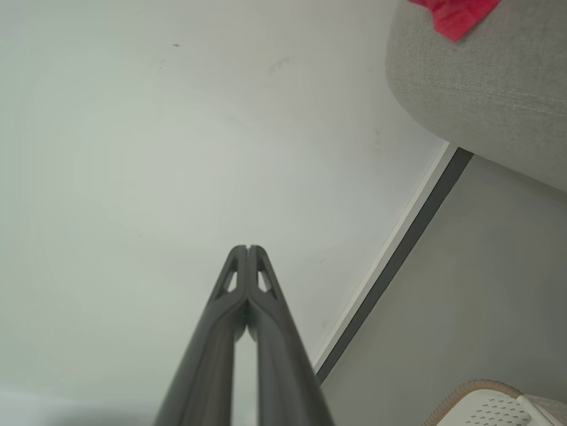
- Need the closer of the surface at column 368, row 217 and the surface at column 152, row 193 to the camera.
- The surface at column 152, row 193
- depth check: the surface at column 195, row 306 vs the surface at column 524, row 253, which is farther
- The surface at column 195, row 306
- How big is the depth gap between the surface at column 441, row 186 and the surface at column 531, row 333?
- Roughly 18.8 cm
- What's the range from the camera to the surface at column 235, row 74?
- Roughly 47.6 cm
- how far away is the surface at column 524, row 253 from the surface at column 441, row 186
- Roughly 19.5 cm
